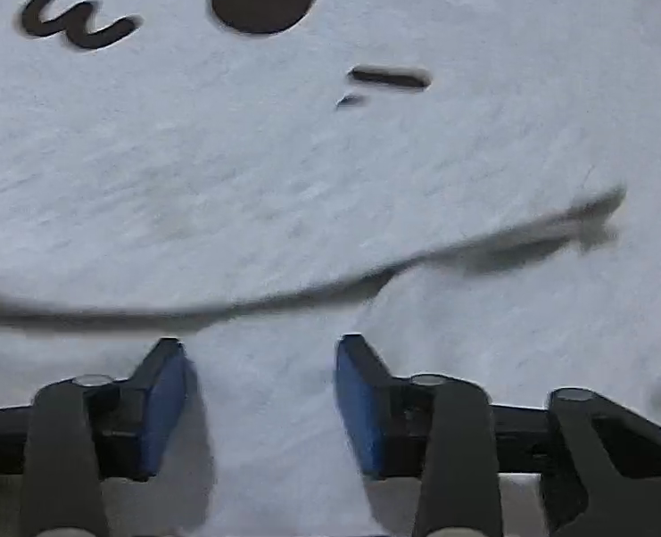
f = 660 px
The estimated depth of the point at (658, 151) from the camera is 21.8 centimetres.
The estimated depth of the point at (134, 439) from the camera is 9.3 centimetres.
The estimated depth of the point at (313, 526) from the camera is 13.4 centimetres.
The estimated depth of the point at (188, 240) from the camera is 18.2 centimetres.
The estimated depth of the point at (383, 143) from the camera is 20.6 centimetres.
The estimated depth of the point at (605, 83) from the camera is 23.4 centimetres.
